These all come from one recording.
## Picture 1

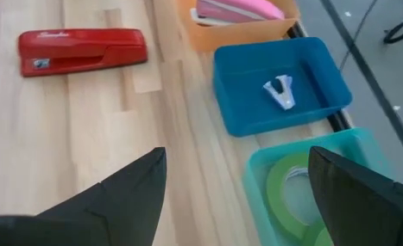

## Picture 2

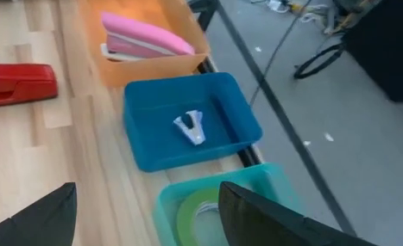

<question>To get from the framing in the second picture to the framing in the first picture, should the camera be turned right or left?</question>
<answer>left</answer>
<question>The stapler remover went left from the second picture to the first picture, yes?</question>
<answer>no</answer>
